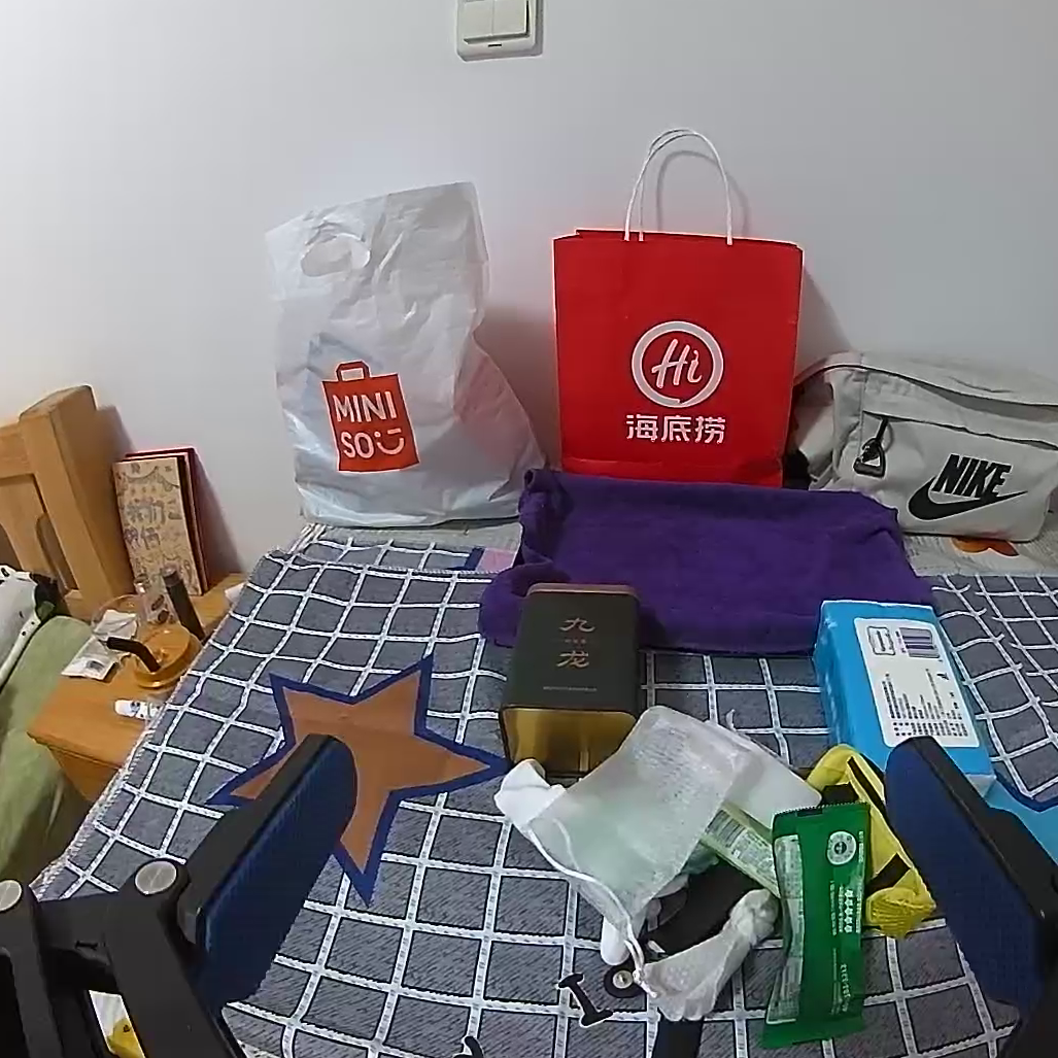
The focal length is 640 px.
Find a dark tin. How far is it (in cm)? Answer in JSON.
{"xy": [577, 670], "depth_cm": 36.5}
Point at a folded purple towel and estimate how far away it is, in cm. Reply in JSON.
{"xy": [706, 567], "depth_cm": 55.8}
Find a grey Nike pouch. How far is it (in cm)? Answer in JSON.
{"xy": [943, 443], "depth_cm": 57.7}
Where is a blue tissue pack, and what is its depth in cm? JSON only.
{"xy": [901, 675], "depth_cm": 36.8}
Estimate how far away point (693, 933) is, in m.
0.279
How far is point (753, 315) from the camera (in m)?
0.539
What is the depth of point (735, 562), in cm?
56.7
